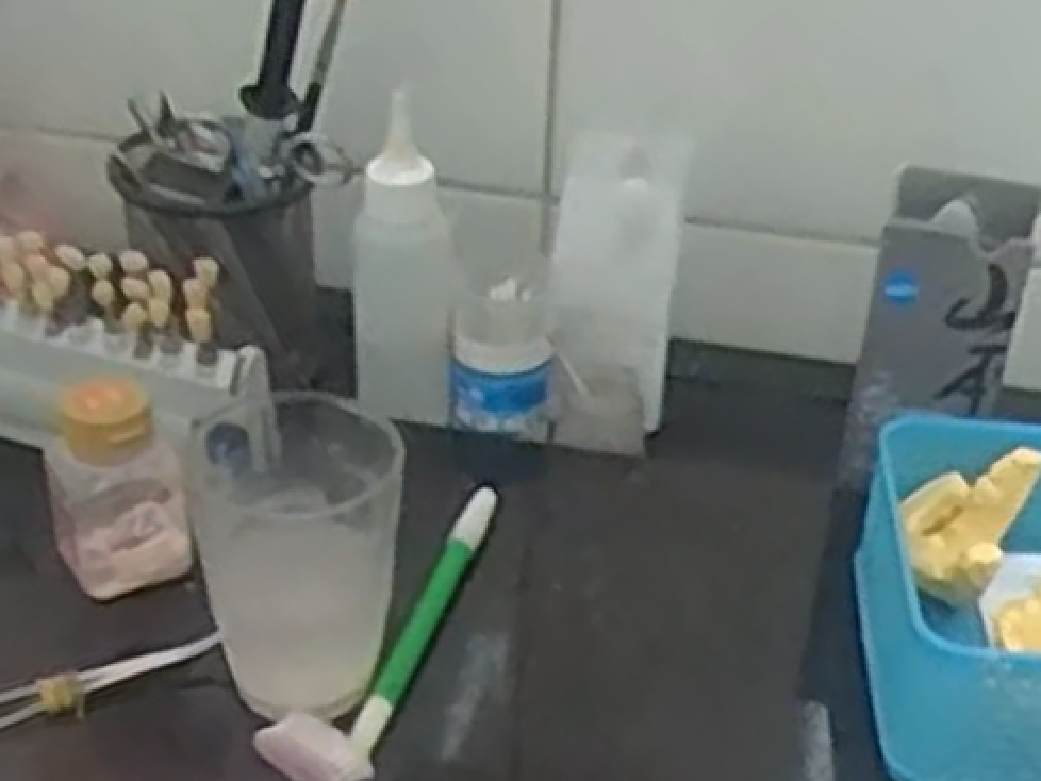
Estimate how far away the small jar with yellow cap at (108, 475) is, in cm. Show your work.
Endpoints: (96, 377), (132, 593)
True size ≈ 7.8 cm
Size in the image = √((132 - 96)² + (593 - 377)²) = 219 px
Focal length ≈ 1660 px
Depth = focal length · true size / size in the image = 1660 · 7.8 / 219 = 59.1 cm
